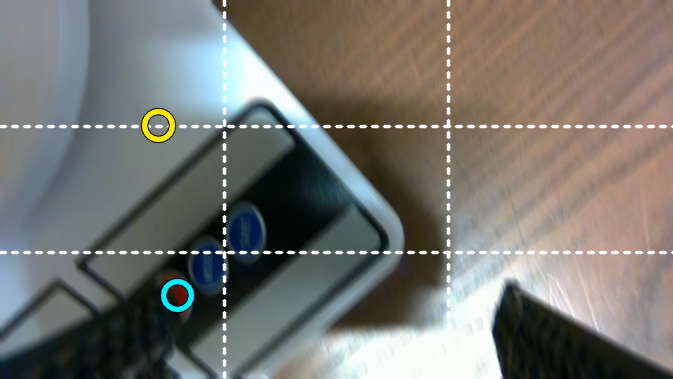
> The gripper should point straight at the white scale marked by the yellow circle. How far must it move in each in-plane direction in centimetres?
left: 4.6 cm and up: 4.8 cm
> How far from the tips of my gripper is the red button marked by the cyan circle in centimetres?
4.4 cm
